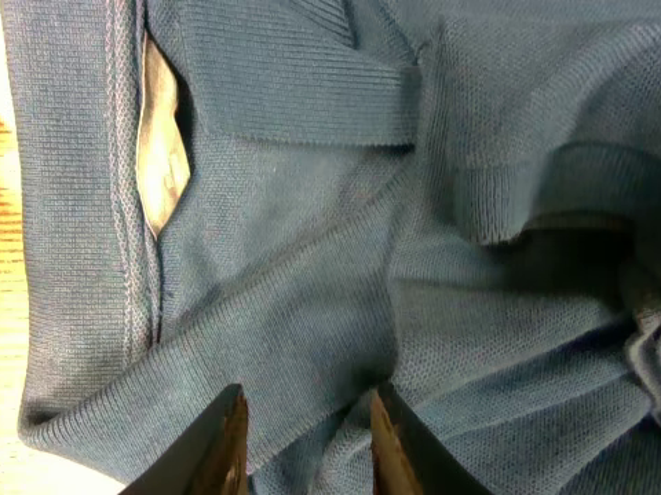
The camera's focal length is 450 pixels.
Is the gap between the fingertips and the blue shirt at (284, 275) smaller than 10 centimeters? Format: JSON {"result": true}
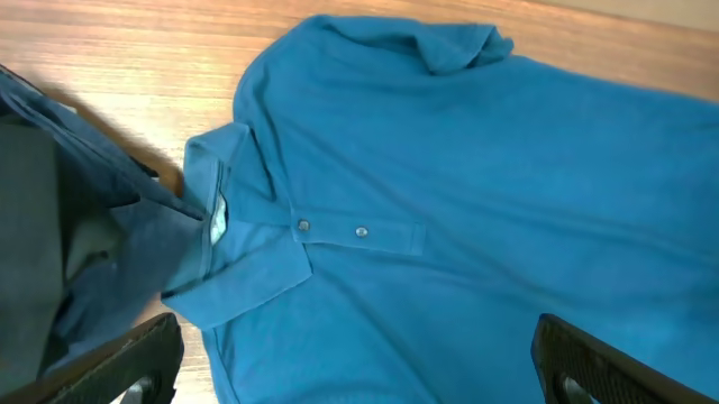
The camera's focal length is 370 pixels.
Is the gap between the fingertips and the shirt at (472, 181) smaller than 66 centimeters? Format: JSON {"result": true}
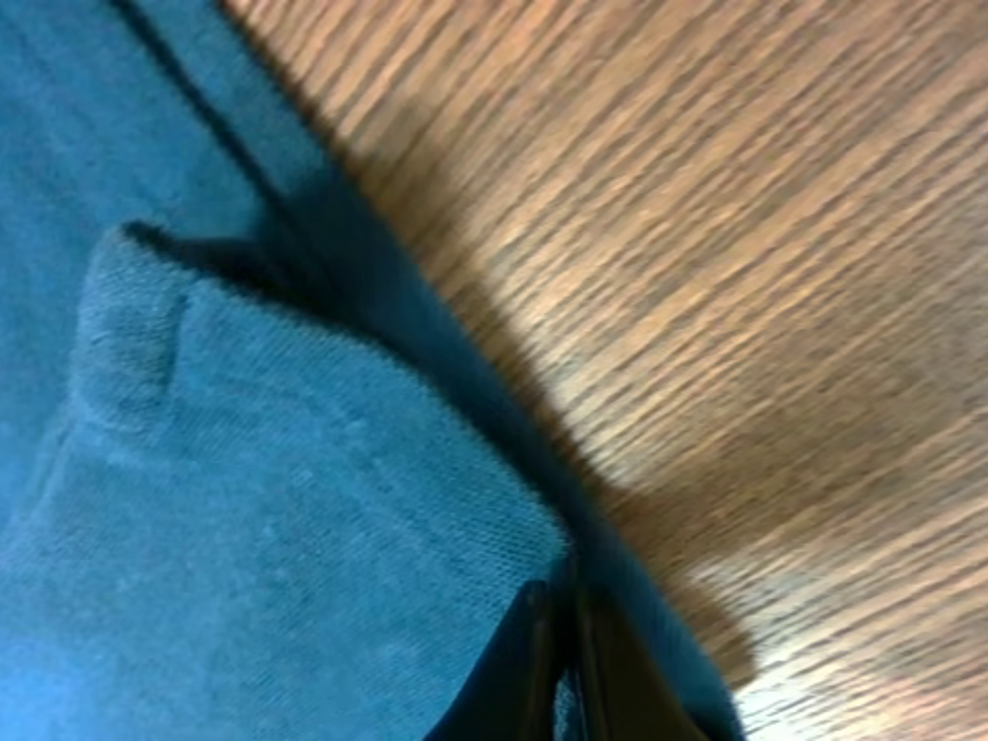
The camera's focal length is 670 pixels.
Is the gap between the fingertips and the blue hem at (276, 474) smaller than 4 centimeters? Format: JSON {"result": false}
